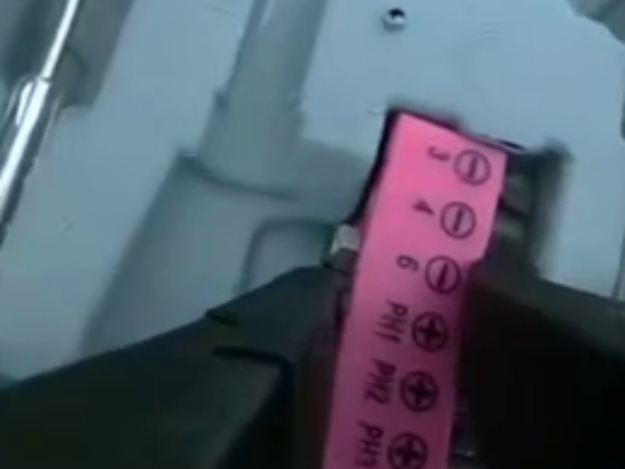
viewer distance to the red bit holder at column 414, row 381 (centimetres) = 10
camera range to the spot at pixel column 174, row 450 (centimetres) = 4
depth at the spot at pixel column 299, row 294 (centimetres) = 8
estimated 3D distance, the spot at pixel column 352, row 443 to the red bit holder at column 414, row 381 (centimetres) = 1
the spot at pixel column 354, row 234 distance from lens (centimetres) = 10
